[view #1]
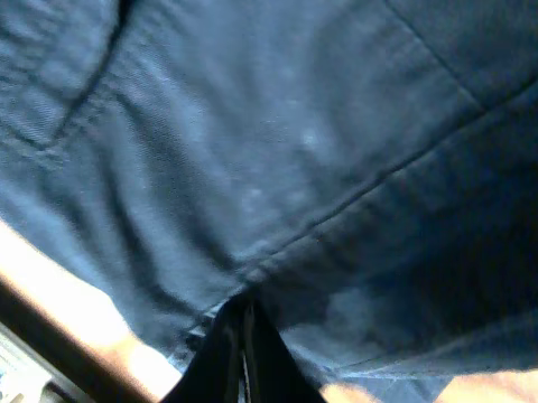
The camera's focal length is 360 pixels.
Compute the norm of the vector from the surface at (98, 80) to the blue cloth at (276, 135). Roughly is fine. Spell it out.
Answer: six centimetres
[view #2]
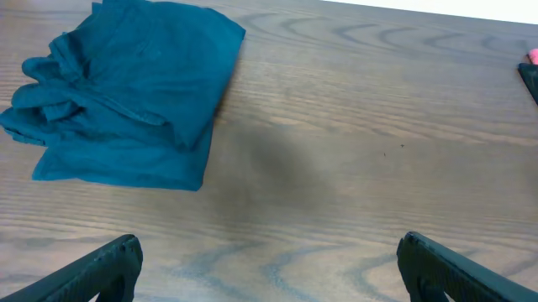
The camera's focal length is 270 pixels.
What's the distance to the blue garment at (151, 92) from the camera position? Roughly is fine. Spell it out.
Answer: thirty-nine centimetres
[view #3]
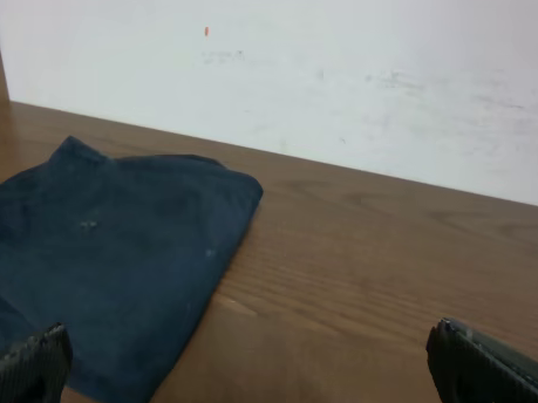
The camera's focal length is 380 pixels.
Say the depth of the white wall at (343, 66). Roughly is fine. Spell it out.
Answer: fifty-five centimetres
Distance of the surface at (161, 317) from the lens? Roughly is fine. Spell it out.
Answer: twenty-six centimetres
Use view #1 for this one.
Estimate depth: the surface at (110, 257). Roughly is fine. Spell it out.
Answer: fourteen centimetres
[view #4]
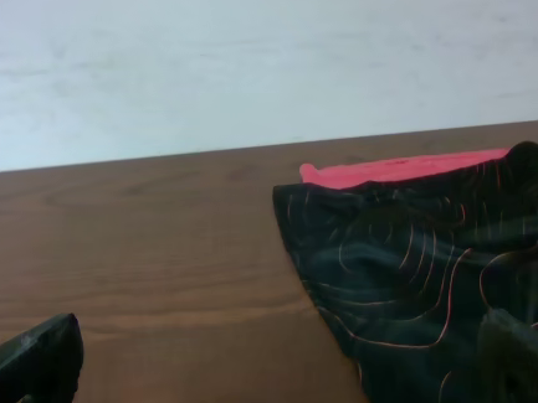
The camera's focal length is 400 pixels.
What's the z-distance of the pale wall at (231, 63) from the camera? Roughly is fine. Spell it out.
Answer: fifty-six centimetres
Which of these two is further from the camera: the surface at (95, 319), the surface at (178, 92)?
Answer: the surface at (178, 92)
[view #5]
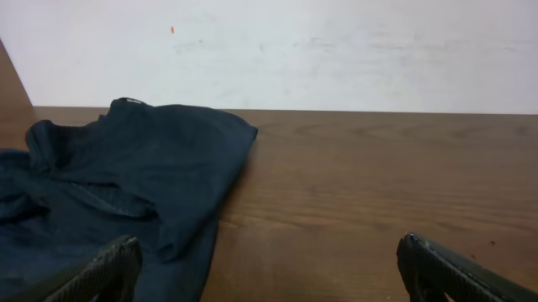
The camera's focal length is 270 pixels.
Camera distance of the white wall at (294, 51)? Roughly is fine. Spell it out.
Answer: fifty-five centimetres
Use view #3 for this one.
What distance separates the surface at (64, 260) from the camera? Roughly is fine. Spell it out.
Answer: twenty-seven centimetres
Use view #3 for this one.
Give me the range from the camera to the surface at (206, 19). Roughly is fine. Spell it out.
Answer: fifty-six centimetres
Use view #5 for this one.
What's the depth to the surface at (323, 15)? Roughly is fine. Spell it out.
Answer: fifty-two centimetres
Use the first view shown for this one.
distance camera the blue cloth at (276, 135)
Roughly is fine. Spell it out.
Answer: ten centimetres
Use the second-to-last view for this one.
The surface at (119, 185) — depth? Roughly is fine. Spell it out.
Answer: fifty-three centimetres
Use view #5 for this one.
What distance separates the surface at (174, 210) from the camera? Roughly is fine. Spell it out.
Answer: twenty-four centimetres
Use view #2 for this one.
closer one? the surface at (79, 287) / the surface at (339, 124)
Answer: the surface at (79, 287)
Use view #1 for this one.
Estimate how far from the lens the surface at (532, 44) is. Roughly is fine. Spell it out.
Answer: eight centimetres
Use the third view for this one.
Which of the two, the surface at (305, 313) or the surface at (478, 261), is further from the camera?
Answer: the surface at (478, 261)
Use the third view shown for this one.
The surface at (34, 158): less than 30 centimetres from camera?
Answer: no
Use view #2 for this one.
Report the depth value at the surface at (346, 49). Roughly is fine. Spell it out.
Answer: fifty-four centimetres
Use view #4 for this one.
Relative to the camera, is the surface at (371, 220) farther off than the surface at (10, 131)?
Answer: no
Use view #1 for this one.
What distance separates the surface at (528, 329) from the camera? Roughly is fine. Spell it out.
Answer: ten centimetres
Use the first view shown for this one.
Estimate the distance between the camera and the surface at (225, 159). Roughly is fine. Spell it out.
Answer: eleven centimetres
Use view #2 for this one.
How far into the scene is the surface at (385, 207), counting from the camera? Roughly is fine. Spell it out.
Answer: forty centimetres
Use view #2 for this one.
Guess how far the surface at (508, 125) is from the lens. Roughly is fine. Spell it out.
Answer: forty-nine centimetres
